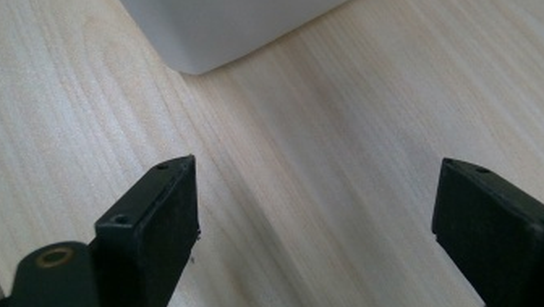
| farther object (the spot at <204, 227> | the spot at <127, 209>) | The spot at <204, 227> |
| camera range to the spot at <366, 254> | 12.7 cm |
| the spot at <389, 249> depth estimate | 12.7 cm |
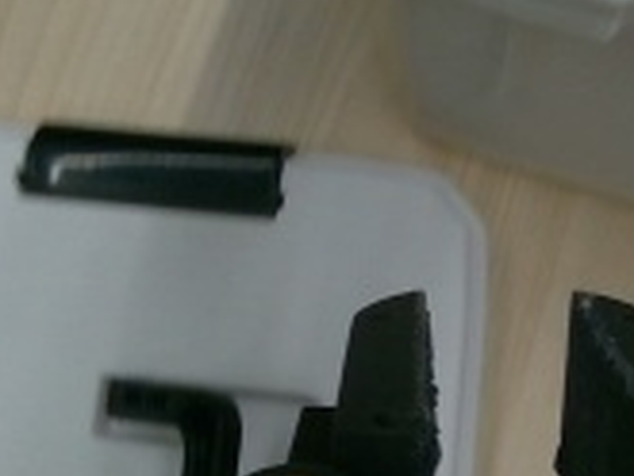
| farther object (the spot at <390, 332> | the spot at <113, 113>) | The spot at <113, 113> |
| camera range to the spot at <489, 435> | 23.2 cm |
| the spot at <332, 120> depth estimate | 25.9 cm |
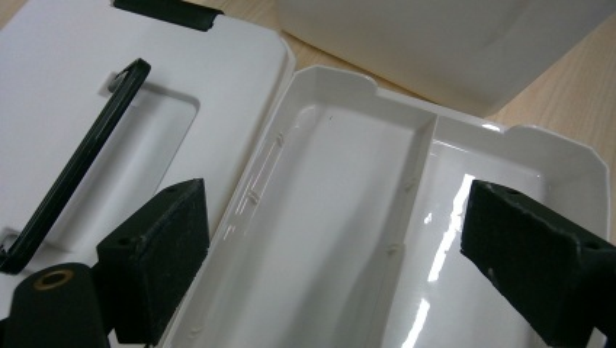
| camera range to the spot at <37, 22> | 19.5 cm |
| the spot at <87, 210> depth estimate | 16.0 cm |
